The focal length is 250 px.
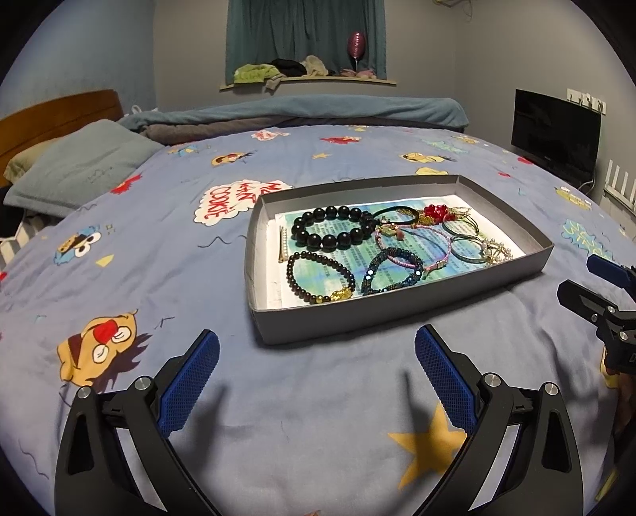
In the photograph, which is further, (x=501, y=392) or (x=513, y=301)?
(x=513, y=301)

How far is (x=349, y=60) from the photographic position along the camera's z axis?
2.060 meters

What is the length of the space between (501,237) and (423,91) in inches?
96.63

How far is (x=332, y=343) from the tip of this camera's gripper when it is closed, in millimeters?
32

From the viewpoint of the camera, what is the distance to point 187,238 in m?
0.269

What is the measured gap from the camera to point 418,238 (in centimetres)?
24.6

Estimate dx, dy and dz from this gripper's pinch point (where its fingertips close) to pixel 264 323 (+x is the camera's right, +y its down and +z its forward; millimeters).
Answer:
(-32, 3, 14)

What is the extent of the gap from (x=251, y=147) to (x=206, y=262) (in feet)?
1.865

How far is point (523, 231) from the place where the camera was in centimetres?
20.9

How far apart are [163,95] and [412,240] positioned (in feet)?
8.280

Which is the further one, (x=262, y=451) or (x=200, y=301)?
(x=200, y=301)

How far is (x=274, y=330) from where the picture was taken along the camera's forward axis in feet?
0.487

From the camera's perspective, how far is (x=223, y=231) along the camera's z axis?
276mm

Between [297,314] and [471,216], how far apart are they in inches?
10.70

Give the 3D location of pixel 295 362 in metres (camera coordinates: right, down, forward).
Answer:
(-0.014, 0.063, 0.144)

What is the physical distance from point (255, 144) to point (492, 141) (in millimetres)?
1902

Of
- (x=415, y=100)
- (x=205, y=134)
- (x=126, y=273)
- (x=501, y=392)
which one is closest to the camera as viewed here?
(x=501, y=392)

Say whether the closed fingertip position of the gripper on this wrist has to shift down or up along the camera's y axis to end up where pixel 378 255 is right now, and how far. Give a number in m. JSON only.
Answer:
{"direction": "up", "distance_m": 0.041}

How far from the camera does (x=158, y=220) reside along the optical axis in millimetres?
314

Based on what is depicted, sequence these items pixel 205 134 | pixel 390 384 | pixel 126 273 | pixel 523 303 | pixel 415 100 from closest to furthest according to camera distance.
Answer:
pixel 390 384 → pixel 523 303 → pixel 126 273 → pixel 205 134 → pixel 415 100

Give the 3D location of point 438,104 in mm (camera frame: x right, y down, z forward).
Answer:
(626, -821, 966)

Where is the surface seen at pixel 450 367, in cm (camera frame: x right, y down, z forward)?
(4.8, 3.9, 7.4)

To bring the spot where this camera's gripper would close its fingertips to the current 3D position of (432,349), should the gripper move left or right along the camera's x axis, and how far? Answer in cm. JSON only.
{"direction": "right", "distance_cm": 4.8}

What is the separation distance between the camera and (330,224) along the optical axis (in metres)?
0.279

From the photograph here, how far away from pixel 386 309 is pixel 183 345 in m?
0.145

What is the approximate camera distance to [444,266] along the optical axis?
0.683 feet
